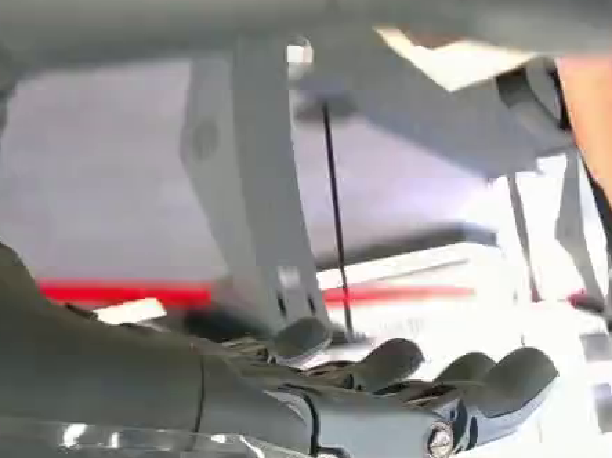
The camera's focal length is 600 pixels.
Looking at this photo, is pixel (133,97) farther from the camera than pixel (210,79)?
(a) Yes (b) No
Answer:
(a) Yes
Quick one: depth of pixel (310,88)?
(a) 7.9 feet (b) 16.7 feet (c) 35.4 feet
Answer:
(a) 7.9 feet
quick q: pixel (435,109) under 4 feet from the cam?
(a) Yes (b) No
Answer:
(b) No
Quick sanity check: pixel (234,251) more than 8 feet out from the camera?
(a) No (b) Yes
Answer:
(a) No
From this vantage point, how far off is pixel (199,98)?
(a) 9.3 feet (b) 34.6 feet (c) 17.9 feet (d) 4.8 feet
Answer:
(d) 4.8 feet
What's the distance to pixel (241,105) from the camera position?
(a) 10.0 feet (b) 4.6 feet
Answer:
(b) 4.6 feet
